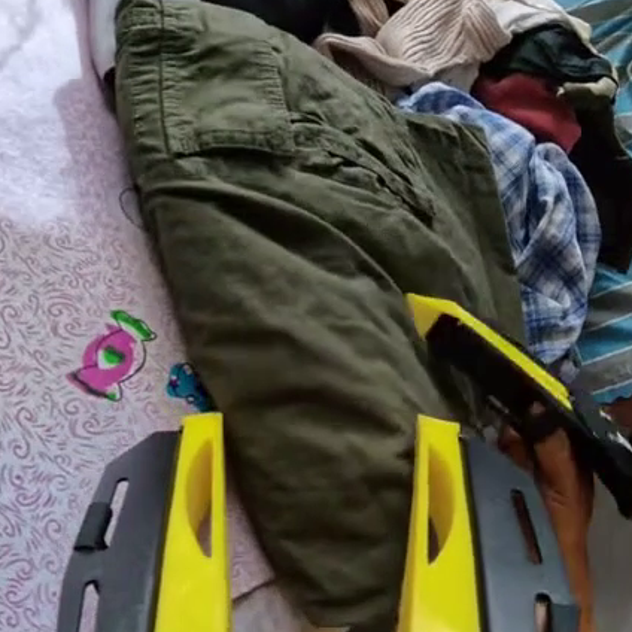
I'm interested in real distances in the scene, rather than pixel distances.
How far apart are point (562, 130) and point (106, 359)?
2.548ft

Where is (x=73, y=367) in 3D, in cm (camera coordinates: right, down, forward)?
(-7.2, 1.2, 11.2)

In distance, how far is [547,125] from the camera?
2.055 ft

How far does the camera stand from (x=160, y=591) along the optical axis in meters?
0.06

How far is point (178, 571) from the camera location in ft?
0.21

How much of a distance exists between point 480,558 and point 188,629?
58mm

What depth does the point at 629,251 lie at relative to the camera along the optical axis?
78.5 centimetres

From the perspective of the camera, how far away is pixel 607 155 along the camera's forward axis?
0.72 m

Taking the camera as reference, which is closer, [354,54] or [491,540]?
[491,540]

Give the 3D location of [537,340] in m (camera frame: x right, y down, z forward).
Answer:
(0.269, 0.018, 0.476)

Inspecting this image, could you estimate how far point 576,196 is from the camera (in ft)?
1.83

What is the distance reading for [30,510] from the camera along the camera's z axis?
82 millimetres

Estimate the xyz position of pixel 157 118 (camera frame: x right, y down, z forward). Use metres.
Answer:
(-0.061, -0.082, 0.158)

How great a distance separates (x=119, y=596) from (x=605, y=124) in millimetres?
937

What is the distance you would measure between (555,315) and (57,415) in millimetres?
502

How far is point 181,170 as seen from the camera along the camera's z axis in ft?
0.50

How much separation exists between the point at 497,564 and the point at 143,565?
0.231 feet

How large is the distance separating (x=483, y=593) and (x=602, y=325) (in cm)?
104.0

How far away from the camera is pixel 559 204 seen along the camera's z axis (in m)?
0.48
